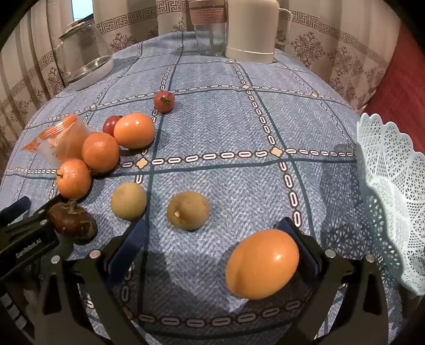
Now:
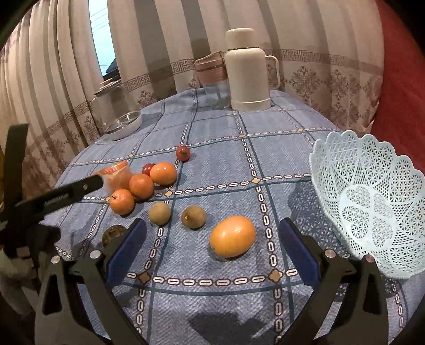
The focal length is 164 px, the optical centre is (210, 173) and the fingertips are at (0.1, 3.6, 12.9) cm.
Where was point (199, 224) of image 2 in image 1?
[198, 224]
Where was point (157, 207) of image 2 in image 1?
[125, 193]
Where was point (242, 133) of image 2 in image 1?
[245, 84]
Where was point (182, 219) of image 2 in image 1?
[169, 213]
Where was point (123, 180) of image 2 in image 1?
[74, 144]
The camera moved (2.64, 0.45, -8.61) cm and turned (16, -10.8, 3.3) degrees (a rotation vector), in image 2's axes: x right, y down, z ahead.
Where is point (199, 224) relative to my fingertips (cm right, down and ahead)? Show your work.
Match in image 1: (198, 224)
Lens distortion: small
With the camera's turn undone = (198, 224) rotated by (-16, 10.8, -3.3) degrees = (235, 281)
Parallax in y = 281 − 224 = 57 px
Pixels from centre = 281 − 173 = 108 px
Depth = (focal length × move down − pixels from centre × move ahead) ÷ parallax = (164 × 0.45 − 108 × (-8.61)) ÷ 57 = (73.8 − (-929.88)) ÷ 57 = 1003.68 ÷ 57 = 17.6 cm
Right of the camera ≈ -1.3 cm
Down from the camera ≈ 5.7 cm
Offset = (right, down, depth) − fingertips = (-1.3, 5.7, 17.6) − (0.1, 3.6, 12.9) = (-1.4, 2.1, 4.7) cm
Would the fingertips close on that exact spot? no
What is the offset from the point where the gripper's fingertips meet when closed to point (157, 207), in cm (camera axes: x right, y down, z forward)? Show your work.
Match in image 1: (125, 193)
Lens distortion: large, but it has little effect on this depth
With the camera's turn undone = (125, 193) rotated by (-16, 10.8, -3.3) degrees = (159, 243)
Parallax in y = 243 − 207 = 36 px
Pixels from centre = 243 − 173 = 70 px
Depth = (focal length × move down − pixels from centre × move ahead) ÷ parallax = (164 × 0.45 − 70 × (-8.61)) ÷ 36 = (73.8 − (-602.7)) ÷ 36 = 676.5 ÷ 36 = 18.8 cm
Right of the camera ≈ -6.5 cm
Down from the camera ≈ 4.2 cm
Offset = (right, down, depth) − fingertips = (-6.5, 4.2, 18.8) − (0.1, 3.6, 12.9) = (-6.6, 0.6, 5.9) cm
Would the fingertips close on that exact spot? no
